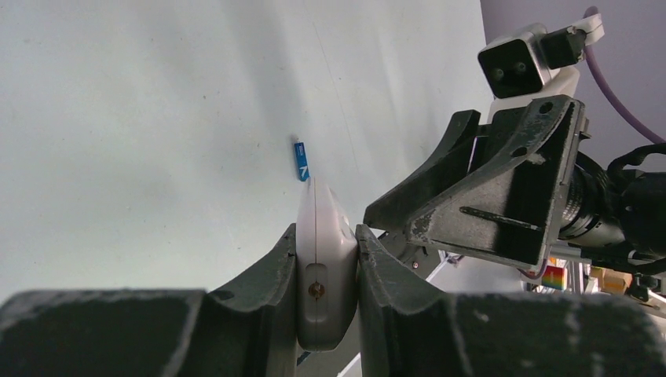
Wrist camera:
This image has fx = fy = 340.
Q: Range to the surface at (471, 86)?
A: Its depth is about 25.0 in.
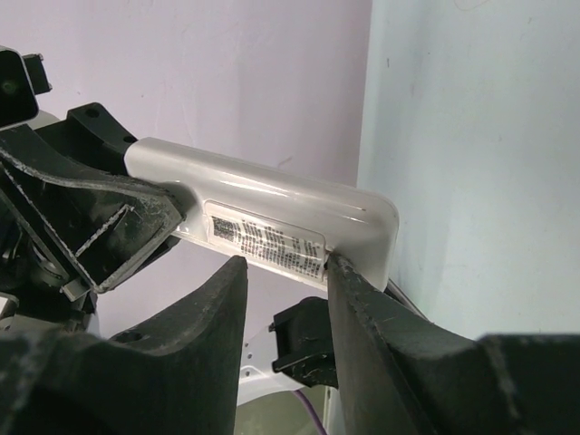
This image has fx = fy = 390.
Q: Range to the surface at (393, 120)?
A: Its depth is about 19.6 in.
